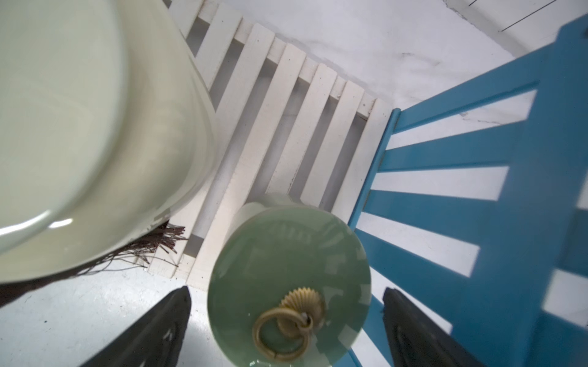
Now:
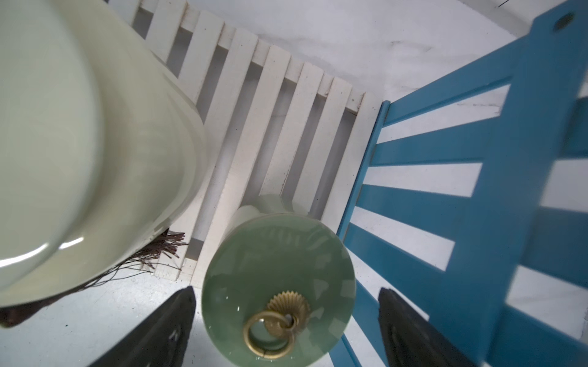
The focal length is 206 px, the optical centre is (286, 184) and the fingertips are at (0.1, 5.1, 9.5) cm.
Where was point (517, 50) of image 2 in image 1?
[543, 57]
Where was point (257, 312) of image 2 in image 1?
[271, 308]
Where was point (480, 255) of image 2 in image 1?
[510, 259]
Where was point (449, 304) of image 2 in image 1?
[475, 311]
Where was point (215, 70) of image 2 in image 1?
[228, 64]
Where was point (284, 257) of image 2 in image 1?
[298, 252]
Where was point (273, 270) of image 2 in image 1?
[286, 264]
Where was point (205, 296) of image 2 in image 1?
[211, 291]
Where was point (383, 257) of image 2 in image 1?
[395, 262]
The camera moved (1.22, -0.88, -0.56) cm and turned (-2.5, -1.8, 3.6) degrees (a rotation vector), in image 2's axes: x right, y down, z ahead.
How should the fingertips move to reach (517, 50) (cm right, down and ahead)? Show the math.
Same point in image 1: (543, 57)
Lens distortion: small
Corrected for the turn = (543, 57) rotated by (2.5, 1.8, -3.6) degrees = (559, 21)
Shift in x = 559 - 517 = 42 px
Pixels from centre = 559 - 286 = 273 px
Depth = (focal length · move right - pixels from centre · move ahead) / shift = (206 · 1.22 - 273 · (-0.56)) / 42 = (251.32 - (-152.88)) / 42 = 404.2 / 42 = 9.6 cm
Right of the camera ≈ 10.8 cm
Down from the camera ≈ -5.8 cm
Offset = (right, down, depth) - fingertips = (10.8, -5.8, 9.6) - (0.1, 5.1, 9.5) = (10.7, -10.9, 0.1) cm
Between the fingers? no
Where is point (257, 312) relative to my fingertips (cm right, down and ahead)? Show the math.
Same point in image 1: (271, 308)
Lens distortion: small
Corrected for the turn = (271, 308) rotated by (2.5, 1.8, -3.6) degrees = (285, 296)
Shift in x = 285 - 257 = 28 px
Pixels from centre = 285 - 286 = -1 px
Depth = (focal length · move right - pixels from centre · move ahead) / shift = (206 · 1.22 - (-1) · (-0.56)) / 28 = (251.32 - 0.56) / 28 = 250.76 / 28 = 9.0 cm
Right of the camera ≈ -1.3 cm
Down from the camera ≈ 5.2 cm
Offset = (right, down, depth) - fingertips = (-1.3, 5.2, 9.0) - (0.1, 5.1, 9.5) = (-1.4, 0.1, -0.5) cm
Between the fingers? yes
